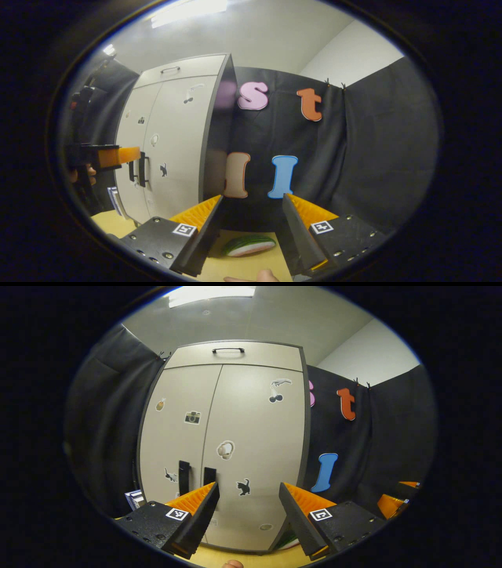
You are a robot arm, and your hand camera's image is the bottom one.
Q1. Is the black bar handle near x=228, y=349 or is the tall pale grey cabinet near x=223, y=443 the farther one from the camera?
A1. the black bar handle

Q2. Estimate the camera's range to the black vertical handle near x=183, y=472. Report lengths in mm.
A2. 259 mm

Q3. nearer the camera? pixel x=158, y=444 or pixel x=146, y=399
A3. pixel x=158, y=444

Q4. Which of pixel x=202, y=471 or pixel x=222, y=365 is the shorter distance from the camera?
A4. pixel x=202, y=471

